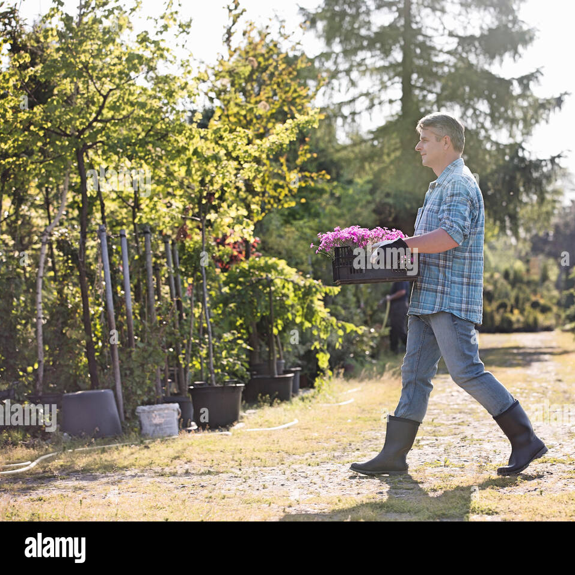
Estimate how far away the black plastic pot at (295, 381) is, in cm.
1031.2
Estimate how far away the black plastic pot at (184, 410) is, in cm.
741.4
